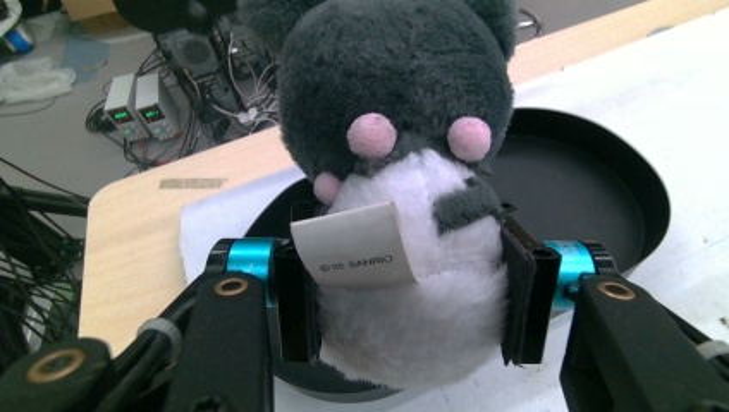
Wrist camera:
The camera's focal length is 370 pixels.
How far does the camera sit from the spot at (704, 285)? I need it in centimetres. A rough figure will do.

Roughly 23 centimetres

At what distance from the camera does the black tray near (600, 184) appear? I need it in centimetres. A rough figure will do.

Roughly 29 centimetres

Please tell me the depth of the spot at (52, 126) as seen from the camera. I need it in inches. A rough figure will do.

Roughly 60 inches

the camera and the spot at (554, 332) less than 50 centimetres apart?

Yes

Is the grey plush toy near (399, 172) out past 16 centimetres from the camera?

No

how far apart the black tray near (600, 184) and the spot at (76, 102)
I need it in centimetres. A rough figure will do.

Roughly 201 centimetres

